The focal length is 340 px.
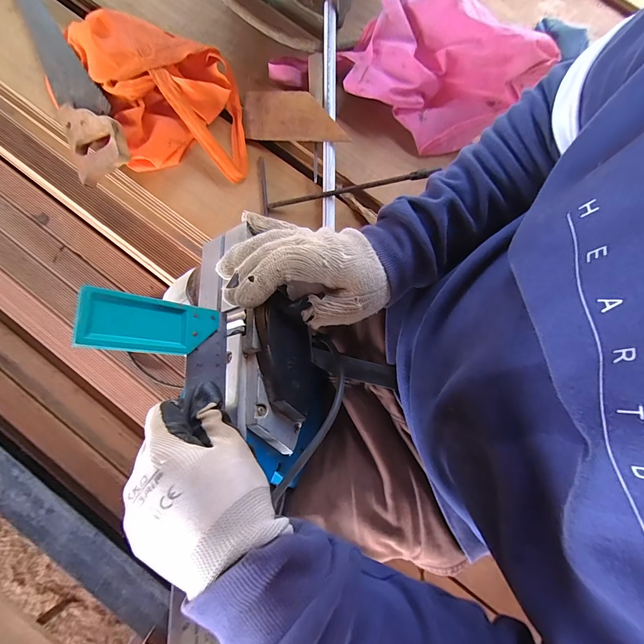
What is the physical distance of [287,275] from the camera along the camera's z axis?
0.905 feet

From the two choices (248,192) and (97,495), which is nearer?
(248,192)

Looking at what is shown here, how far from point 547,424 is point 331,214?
1.416 feet

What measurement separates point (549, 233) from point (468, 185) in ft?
0.398

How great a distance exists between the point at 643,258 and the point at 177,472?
10.78 inches

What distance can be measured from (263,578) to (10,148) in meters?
1.071

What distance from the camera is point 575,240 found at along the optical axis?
201mm

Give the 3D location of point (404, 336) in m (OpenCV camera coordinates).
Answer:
(0.084, 0.015, 0.345)

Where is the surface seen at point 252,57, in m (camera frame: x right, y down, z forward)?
(-0.125, -0.472, 0.610)

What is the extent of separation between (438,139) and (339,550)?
58.8 centimetres

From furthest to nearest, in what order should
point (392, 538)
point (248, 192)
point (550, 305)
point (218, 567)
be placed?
point (248, 192) > point (392, 538) > point (550, 305) > point (218, 567)

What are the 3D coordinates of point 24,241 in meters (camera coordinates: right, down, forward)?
(-0.764, -0.207, 0.876)

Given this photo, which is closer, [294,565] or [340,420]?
[294,565]

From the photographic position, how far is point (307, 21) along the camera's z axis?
0.641 meters

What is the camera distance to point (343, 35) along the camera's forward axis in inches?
24.81

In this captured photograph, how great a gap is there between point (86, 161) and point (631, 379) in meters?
0.707

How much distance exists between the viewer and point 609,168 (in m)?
0.191

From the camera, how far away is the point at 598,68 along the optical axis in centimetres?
24.5

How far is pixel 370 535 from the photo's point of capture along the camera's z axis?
33.1 centimetres

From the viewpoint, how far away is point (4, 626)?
664 millimetres

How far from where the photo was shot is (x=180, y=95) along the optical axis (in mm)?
553

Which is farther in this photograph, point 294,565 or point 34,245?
point 34,245

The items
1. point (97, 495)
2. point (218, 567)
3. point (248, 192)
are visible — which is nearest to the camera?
point (218, 567)
